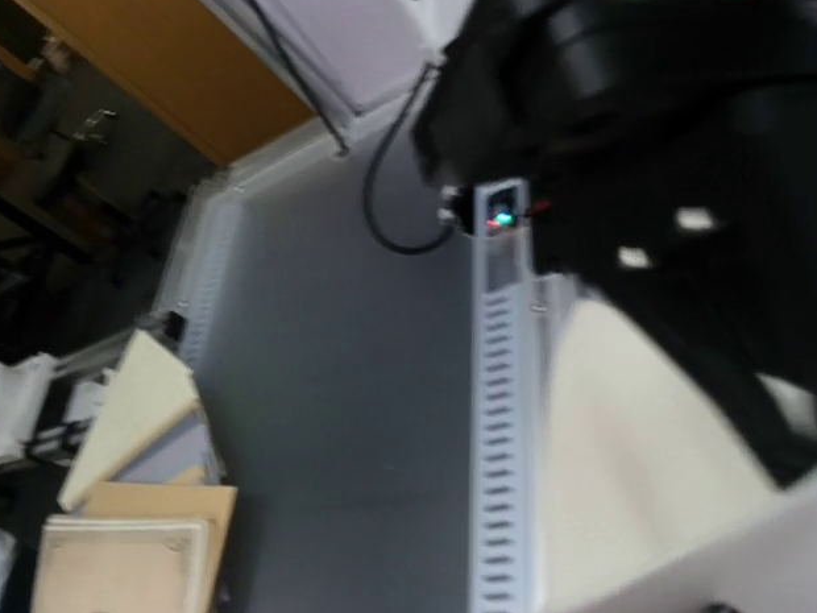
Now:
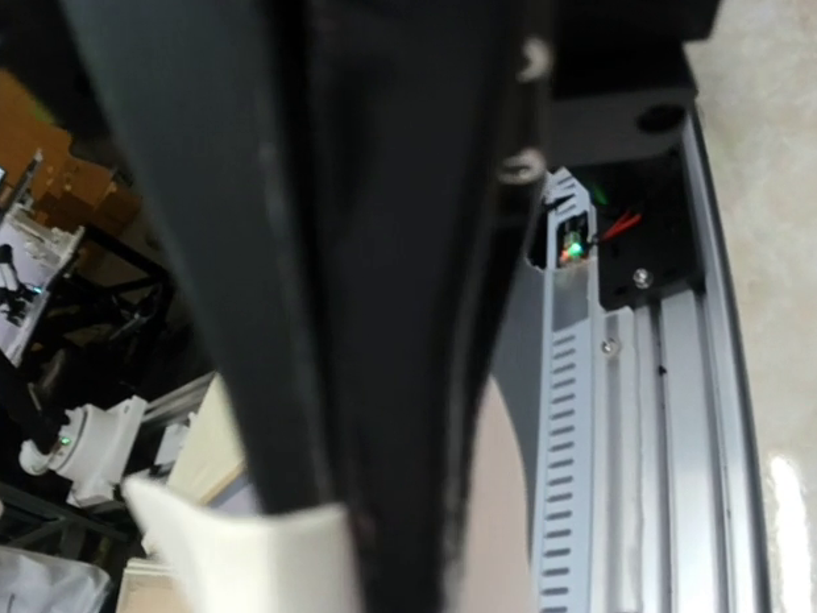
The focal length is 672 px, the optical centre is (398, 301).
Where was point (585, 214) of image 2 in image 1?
[514, 188]
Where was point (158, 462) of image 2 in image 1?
[72, 419]
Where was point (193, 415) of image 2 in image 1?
[109, 371]
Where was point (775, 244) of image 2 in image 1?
hidden
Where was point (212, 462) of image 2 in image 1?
[136, 417]
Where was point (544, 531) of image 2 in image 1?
[483, 471]
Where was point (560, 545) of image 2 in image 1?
[499, 482]
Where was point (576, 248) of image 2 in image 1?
[504, 218]
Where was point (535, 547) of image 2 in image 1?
[475, 486]
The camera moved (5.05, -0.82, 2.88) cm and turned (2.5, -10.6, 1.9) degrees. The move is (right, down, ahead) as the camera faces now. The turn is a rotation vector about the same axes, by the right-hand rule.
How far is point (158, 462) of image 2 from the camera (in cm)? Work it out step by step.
Match in image 1: (72, 419)
Lens distortion: too large to triangulate
Depth by eye ≈ 81.2 cm
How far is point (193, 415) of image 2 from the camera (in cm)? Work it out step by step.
Match in image 1: (109, 371)
Lens distortion: too large to triangulate
Depth by eye ≈ 81.2 cm
